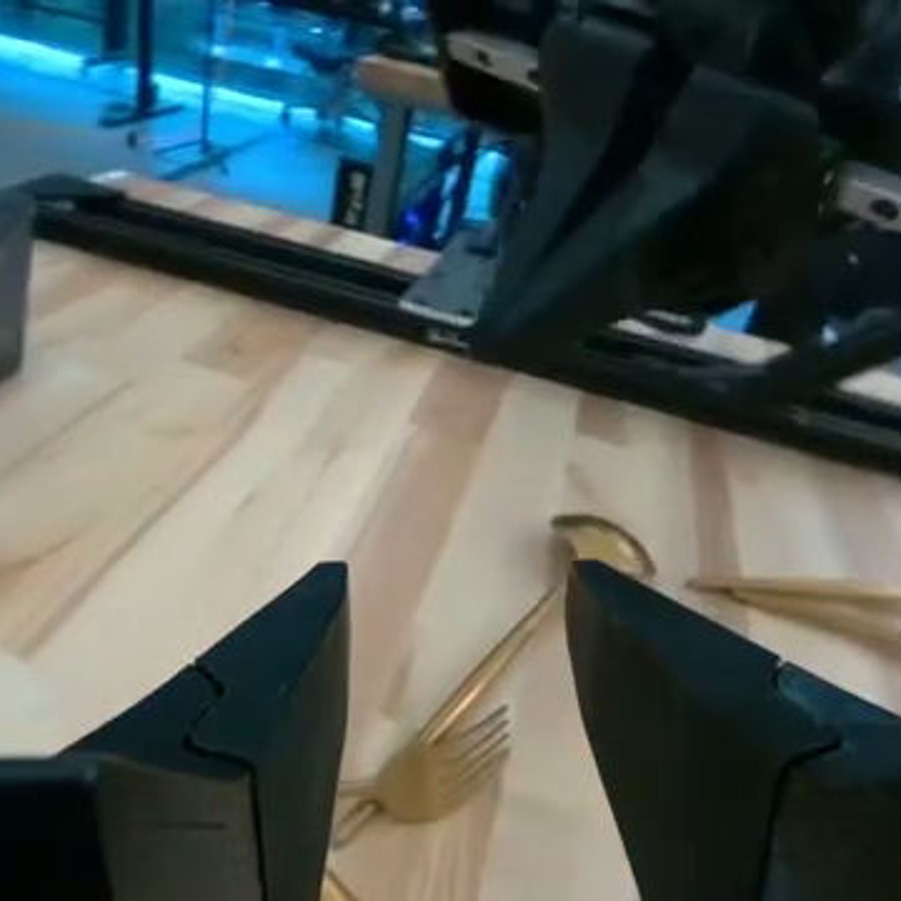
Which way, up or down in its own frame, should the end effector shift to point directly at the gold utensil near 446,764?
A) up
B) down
B
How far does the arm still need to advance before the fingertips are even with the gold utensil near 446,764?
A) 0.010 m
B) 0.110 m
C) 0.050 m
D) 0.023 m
B
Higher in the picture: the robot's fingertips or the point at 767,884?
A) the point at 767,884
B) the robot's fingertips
B
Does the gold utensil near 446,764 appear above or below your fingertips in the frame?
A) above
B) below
B
